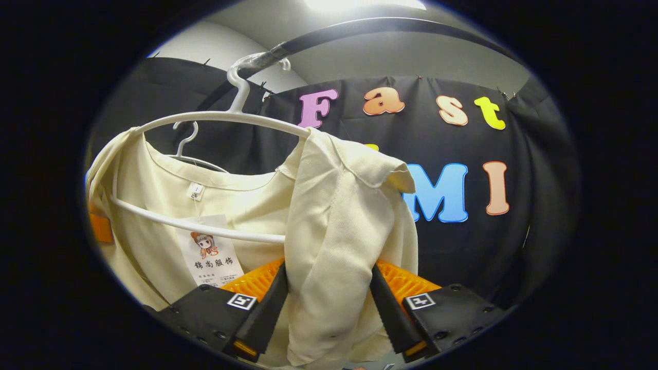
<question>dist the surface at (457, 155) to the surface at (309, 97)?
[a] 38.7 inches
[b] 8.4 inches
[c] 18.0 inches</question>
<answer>[a]</answer>
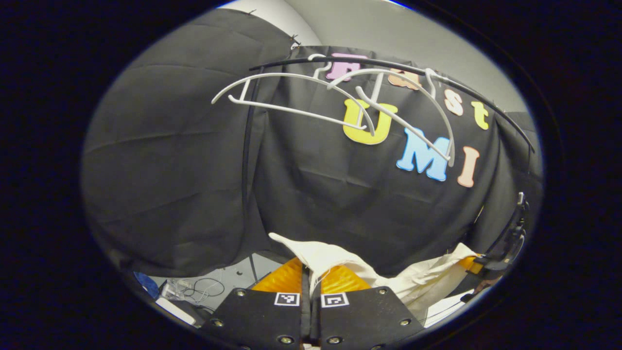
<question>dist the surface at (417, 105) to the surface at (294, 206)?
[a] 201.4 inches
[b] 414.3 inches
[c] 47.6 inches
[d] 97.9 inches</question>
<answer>[c]</answer>
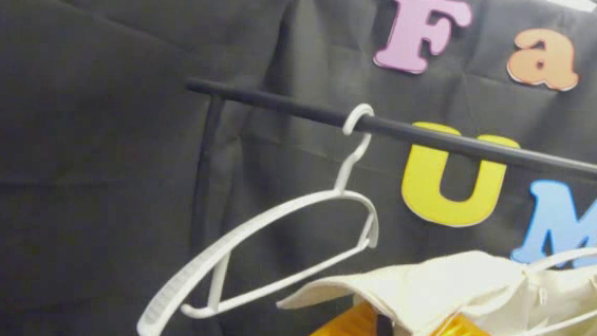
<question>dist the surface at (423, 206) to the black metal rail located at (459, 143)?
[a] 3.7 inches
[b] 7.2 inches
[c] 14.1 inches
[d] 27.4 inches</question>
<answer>[d]</answer>
